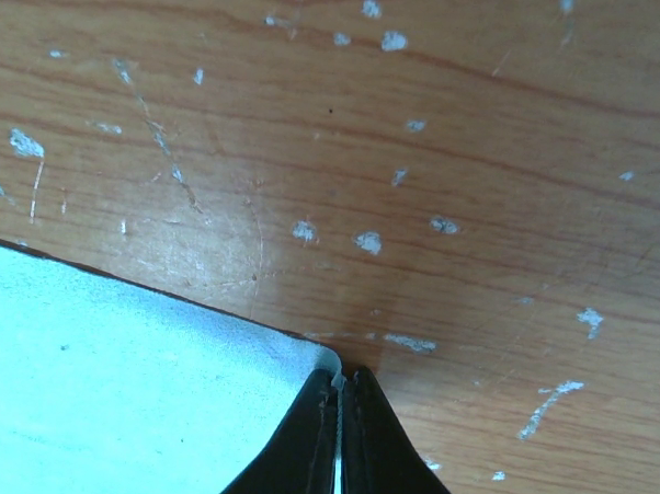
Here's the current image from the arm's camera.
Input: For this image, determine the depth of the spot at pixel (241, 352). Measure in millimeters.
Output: 94 mm
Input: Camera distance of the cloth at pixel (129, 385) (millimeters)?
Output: 102 mm
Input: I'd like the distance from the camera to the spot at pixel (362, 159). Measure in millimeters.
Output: 72 mm
